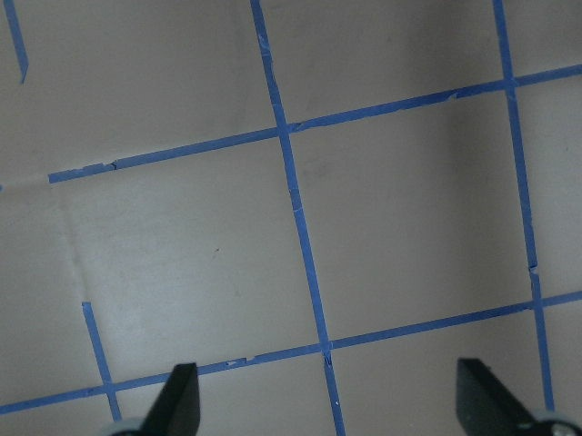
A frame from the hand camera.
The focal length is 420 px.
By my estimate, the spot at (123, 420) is 18.7 inches from the camera.
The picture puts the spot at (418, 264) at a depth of 17.9 inches.
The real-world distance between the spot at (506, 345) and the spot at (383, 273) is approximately 6.3 inches.
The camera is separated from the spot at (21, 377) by 18.4 inches.
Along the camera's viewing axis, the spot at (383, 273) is 18.0 inches out.
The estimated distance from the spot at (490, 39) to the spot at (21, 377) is 24.4 inches.
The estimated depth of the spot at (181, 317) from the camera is 18.2 inches.
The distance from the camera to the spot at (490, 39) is 16.8 inches.
